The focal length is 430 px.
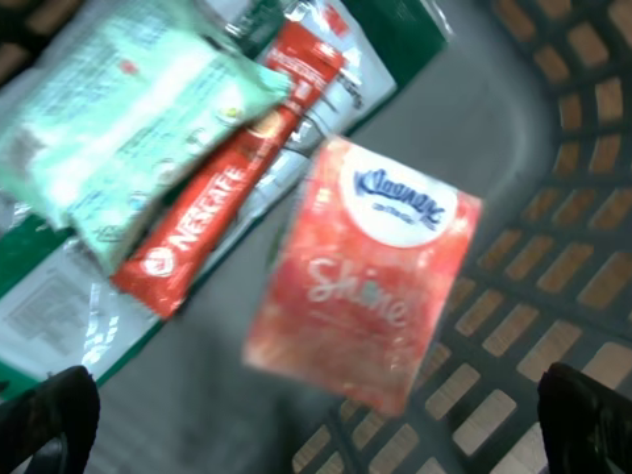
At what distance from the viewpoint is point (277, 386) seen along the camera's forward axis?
9.42 inches

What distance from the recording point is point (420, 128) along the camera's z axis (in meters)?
0.238

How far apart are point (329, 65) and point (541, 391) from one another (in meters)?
0.171

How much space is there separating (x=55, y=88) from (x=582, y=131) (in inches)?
9.72

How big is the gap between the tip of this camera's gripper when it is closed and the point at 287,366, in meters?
0.032

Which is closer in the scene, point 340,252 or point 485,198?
point 340,252

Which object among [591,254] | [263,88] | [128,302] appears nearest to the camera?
[591,254]

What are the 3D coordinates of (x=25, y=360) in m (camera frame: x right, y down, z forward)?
(-0.140, 0.060, 0.206)

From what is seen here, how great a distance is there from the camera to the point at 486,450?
0.482 ft

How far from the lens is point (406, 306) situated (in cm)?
12.7

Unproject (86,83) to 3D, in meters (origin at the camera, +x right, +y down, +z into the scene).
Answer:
(-0.096, -0.064, 0.178)

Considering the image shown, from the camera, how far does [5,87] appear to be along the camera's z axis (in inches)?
7.30

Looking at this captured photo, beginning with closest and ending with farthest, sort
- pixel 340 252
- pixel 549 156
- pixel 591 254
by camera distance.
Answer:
pixel 340 252 → pixel 591 254 → pixel 549 156

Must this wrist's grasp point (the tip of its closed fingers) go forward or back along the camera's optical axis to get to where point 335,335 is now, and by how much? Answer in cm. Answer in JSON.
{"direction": "forward", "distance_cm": 3.1}

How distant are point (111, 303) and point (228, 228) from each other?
0.230ft

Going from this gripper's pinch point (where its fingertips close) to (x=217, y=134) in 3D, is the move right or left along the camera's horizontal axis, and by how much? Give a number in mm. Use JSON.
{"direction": "left", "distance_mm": 43}

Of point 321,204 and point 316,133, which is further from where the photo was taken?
point 316,133

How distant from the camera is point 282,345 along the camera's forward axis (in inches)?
4.95

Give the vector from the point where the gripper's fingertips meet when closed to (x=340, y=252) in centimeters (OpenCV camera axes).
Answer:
(0.7, -2.9, 3.0)

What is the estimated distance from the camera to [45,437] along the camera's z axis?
76 mm

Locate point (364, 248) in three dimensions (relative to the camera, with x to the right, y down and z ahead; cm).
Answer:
(1.4, 0.3, 12.5)

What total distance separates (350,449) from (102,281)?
0.475 ft

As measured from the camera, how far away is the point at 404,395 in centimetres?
13.1

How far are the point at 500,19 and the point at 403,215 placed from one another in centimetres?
16.0

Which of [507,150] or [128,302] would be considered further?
[507,150]

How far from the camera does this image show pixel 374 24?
21.7 cm

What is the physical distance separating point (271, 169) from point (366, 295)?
0.347ft
